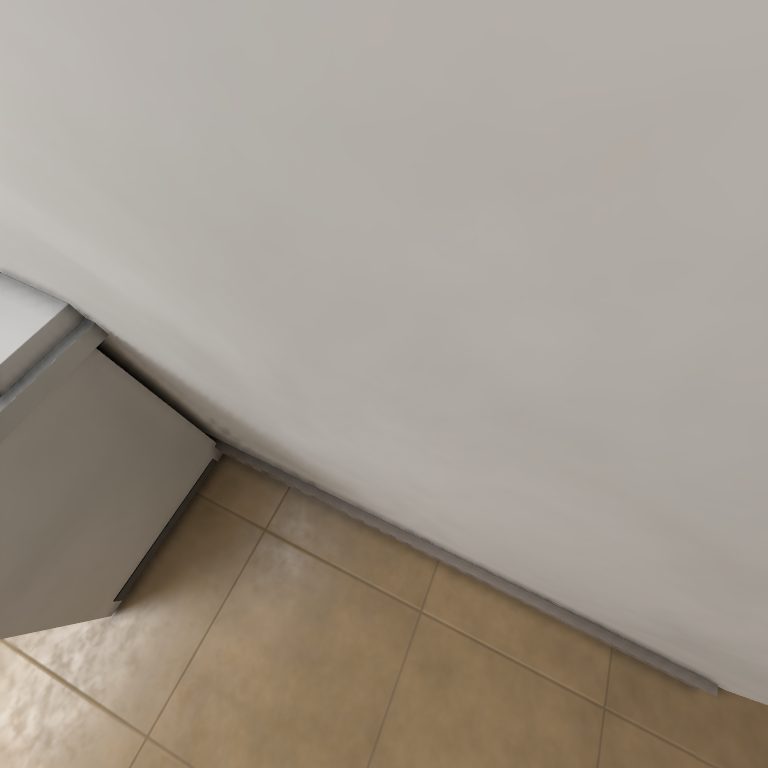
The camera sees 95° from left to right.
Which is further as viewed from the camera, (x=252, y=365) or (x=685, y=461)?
(x=252, y=365)

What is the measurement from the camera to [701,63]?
9.3cm

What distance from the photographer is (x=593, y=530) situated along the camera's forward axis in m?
0.420

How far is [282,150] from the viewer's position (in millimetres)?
169

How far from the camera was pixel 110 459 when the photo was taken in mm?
868

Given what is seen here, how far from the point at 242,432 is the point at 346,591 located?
0.659 metres

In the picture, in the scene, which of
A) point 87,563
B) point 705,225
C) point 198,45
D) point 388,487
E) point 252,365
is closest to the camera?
point 705,225

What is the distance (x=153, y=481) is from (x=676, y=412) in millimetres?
1238

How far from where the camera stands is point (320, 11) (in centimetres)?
11.8

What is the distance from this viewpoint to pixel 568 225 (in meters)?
0.141

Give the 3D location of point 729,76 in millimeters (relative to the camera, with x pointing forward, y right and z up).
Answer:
(93, 91, 81)

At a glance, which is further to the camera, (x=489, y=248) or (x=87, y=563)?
(x=87, y=563)

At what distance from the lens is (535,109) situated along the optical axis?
0.116 m

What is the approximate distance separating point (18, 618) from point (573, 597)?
4.303 feet

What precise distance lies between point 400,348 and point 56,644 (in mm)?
1547

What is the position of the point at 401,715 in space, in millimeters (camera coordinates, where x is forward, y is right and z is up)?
(1039, 52, -981)

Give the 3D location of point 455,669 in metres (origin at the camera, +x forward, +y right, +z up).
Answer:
(1.093, 0.223, -0.889)

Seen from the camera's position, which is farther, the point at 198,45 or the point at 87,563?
the point at 87,563

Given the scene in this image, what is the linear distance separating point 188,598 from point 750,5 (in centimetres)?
151.4

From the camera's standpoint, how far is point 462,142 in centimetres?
13.3

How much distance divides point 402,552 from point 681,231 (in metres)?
1.286

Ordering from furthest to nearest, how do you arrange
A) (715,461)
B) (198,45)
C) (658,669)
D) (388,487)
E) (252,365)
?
(658,669)
(388,487)
(252,365)
(715,461)
(198,45)

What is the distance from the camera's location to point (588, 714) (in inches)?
41.62
